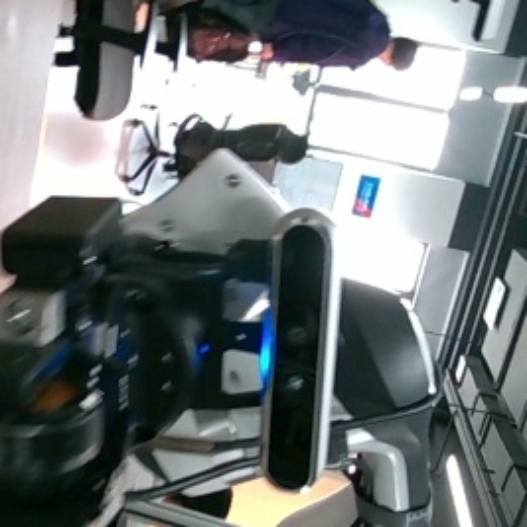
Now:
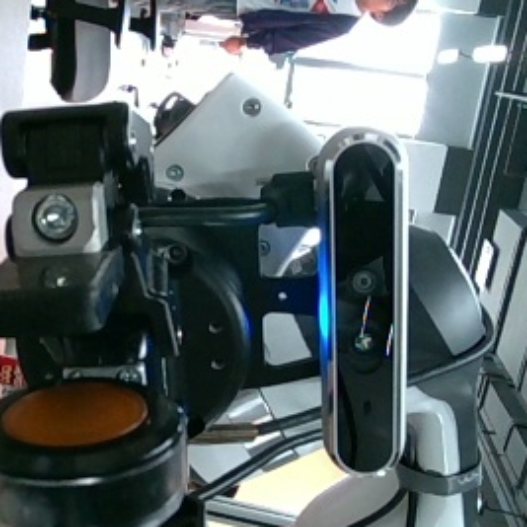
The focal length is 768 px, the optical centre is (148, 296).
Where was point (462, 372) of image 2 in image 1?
[406, 421]
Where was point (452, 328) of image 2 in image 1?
[399, 384]
